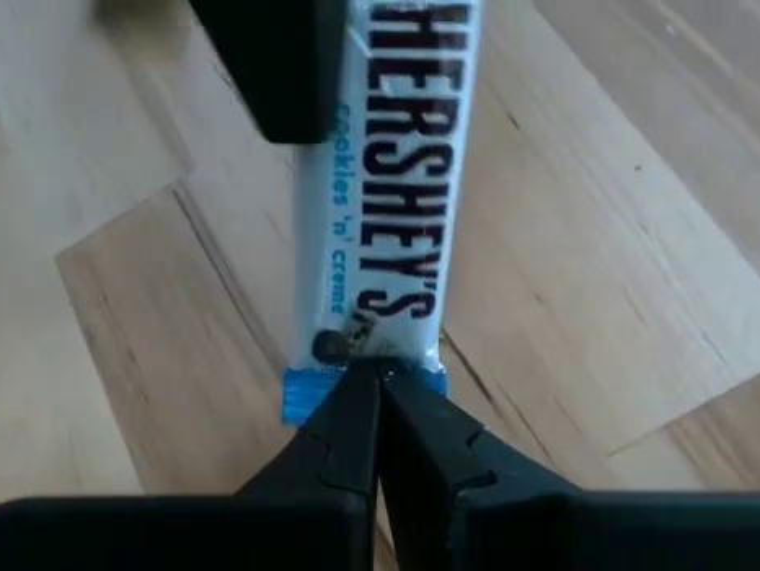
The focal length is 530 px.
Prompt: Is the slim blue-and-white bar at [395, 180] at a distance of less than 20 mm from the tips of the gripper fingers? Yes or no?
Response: No.

